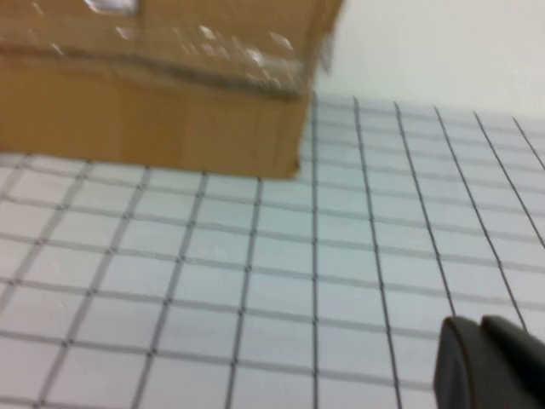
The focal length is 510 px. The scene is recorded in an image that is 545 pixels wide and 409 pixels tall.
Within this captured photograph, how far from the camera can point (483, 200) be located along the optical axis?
1.536ft

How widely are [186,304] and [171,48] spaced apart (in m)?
0.178

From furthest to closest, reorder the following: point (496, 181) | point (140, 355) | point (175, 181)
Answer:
point (496, 181) > point (175, 181) > point (140, 355)

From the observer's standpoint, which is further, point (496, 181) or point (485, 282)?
point (496, 181)

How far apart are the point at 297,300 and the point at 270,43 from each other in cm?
17.9

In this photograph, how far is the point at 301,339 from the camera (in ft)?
1.051

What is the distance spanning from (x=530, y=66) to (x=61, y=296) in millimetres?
534

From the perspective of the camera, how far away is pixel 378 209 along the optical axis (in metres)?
0.439

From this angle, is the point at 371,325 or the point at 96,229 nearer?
the point at 371,325

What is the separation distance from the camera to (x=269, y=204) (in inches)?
16.69

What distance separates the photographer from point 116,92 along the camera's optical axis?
0.387 meters

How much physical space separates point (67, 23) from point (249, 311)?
229mm

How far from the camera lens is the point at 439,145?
538 mm

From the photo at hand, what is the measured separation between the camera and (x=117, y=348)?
11.72 inches

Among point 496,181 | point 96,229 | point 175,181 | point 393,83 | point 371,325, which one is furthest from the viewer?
point 393,83

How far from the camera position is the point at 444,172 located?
1.632 ft

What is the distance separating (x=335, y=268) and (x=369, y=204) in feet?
0.300

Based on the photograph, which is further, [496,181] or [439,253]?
[496,181]

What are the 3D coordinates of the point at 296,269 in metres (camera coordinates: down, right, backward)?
(0.038, 0.019, -0.368)

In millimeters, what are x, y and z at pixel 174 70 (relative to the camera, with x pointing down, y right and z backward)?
(-105, -69, -373)

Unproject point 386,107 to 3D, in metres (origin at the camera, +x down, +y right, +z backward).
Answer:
(-0.124, 0.133, -0.591)

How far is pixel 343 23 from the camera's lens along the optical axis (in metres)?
0.556

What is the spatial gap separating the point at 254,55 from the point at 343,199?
0.145m
